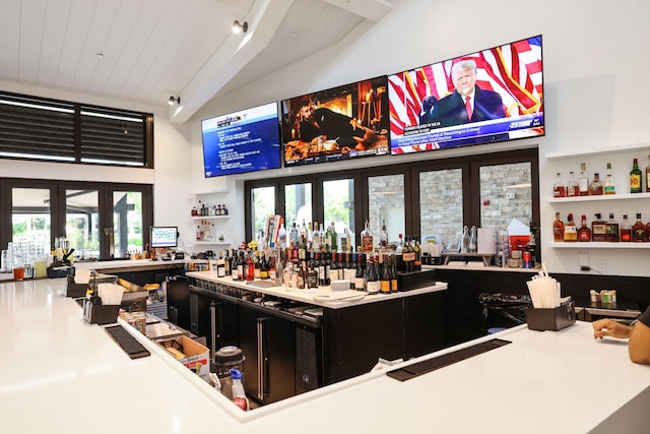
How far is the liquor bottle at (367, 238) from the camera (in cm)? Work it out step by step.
Edge pixels: (366, 219), (368, 252)
True size: about 28.2 cm
Size in pixels = sqrt((368 - 366)^2 + (252 - 219)^2) = 33 px
Focal length: about 410 px
Distance from the camera = focal length * true size / size in pixels = 410 * 28.2 / 33 = 350.4 cm
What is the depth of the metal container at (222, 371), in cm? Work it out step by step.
Edge pixels: (235, 346), (229, 399)
True size: about 24.6 cm
Size in pixels = sqrt((235 - 229)^2 + (399 - 346)^2) = 53 px
Distance from the camera = focal length * true size / size in pixels = 410 * 24.6 / 53 = 190.3 cm
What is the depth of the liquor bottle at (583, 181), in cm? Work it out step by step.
Edge pixels: (583, 162), (583, 196)
True size: about 28.2 cm
Size in pixels = 196 - 162 = 34 px
Distance from the camera = focal length * true size / size in pixels = 410 * 28.2 / 34 = 340.1 cm
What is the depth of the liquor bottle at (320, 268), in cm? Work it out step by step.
Edge pixels: (316, 252), (324, 285)
True size: about 27.3 cm
Size in pixels = sqrt((324 - 316)^2 + (285 - 252)^2) = 34 px
Distance from the camera = focal length * true size / size in pixels = 410 * 27.3 / 34 = 329.2 cm
